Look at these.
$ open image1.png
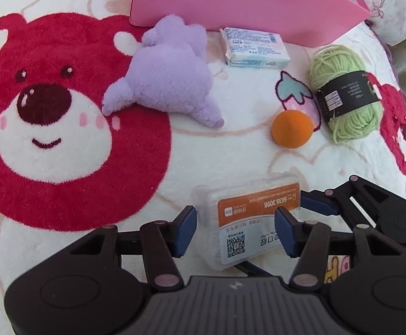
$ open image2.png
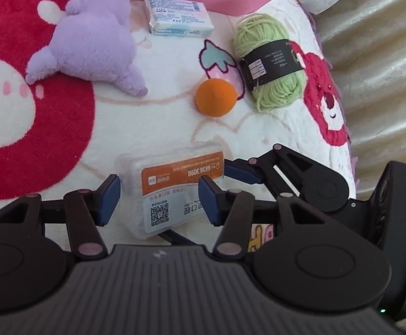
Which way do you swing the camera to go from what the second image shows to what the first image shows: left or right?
left
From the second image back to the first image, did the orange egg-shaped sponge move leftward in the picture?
no
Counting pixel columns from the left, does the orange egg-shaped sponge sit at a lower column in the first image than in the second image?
no
